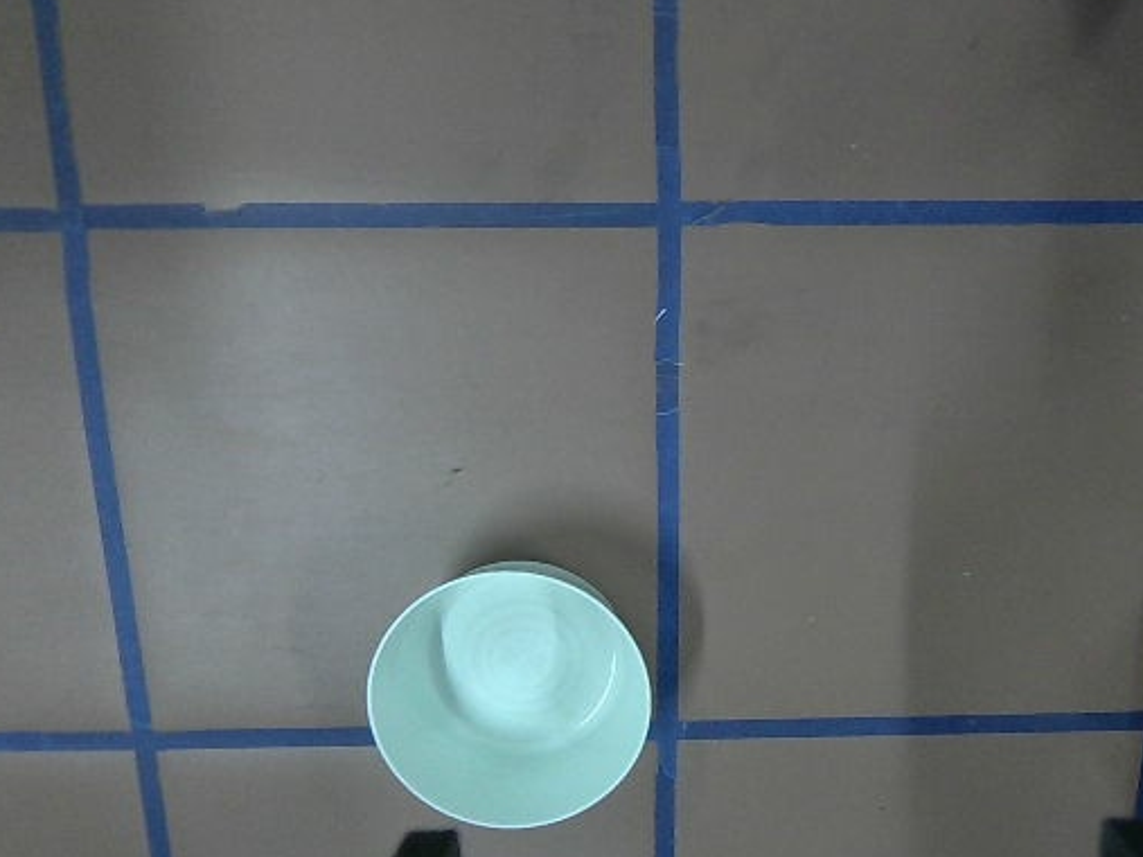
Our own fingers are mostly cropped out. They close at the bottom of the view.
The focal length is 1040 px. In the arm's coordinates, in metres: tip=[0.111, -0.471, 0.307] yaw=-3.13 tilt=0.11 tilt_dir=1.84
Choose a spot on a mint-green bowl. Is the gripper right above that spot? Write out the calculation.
Mint-green bowl: at (508, 693)
Spot straight below the gripper: (705, 460)
Offset right in the picture ≈ -0.093 m
Offset up in the picture ≈ -0.110 m
Picture right, in the arm's axes = (cos(yaw), sin(yaw)) = (cos(-3.13), sin(-3.13)) = (-1.000, -0.012)
Picture up, in the arm's axes = (-sin(yaw), cos(yaw)) = (0.012, -1.000)
Move = offset right × picture right + offset up × picture up = -0.093 × (-1.000, -0.012) + (-0.110) × (0.012, -1.000) = (0.092, 0.111) m
Goal = tip + move = (0.111, -0.471) + (0.092, 0.111) = (0.203, -0.360) m
Length of the move = √(0.092² + 0.111²) = 0.144 m
Lined up (within 0.02 m)? 0.144 ≥ 0.02, so no
